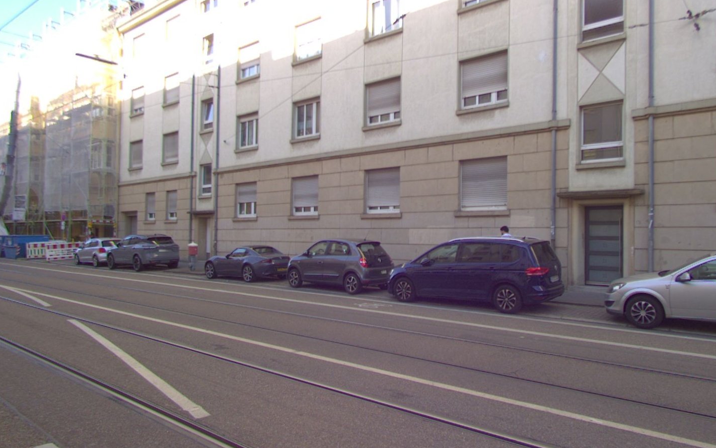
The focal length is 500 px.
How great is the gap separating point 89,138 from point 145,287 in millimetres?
20727

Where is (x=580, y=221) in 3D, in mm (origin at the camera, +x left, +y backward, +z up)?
(-6177, -13746, 65)

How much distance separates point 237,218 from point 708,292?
65.7ft

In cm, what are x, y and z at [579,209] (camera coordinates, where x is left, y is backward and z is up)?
(-616, -1376, 38)

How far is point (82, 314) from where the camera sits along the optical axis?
9.63 metres

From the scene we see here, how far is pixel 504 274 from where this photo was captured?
10911 millimetres

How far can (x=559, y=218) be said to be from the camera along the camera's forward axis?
14092 millimetres

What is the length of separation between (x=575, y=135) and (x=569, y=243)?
2.94 meters

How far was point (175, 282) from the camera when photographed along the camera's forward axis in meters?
17.2

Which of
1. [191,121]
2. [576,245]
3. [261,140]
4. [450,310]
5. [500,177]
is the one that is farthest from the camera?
[191,121]

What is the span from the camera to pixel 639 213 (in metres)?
12.7

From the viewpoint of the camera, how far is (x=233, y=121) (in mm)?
24813

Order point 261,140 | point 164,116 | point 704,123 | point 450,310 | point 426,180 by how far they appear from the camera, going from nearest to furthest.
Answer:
point 450,310, point 704,123, point 426,180, point 261,140, point 164,116

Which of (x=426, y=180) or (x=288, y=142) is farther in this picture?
(x=288, y=142)

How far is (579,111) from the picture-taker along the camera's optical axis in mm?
13808

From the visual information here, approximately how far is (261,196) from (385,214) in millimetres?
7429

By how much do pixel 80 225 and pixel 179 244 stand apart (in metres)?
10.7

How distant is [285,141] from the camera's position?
872 inches

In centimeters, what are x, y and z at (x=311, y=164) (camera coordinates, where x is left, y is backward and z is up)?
(189, -2093, 239)

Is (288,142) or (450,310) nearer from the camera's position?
(450,310)

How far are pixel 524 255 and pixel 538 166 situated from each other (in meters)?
4.66

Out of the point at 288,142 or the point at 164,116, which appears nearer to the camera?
the point at 288,142

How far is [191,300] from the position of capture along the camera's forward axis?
12.1 meters
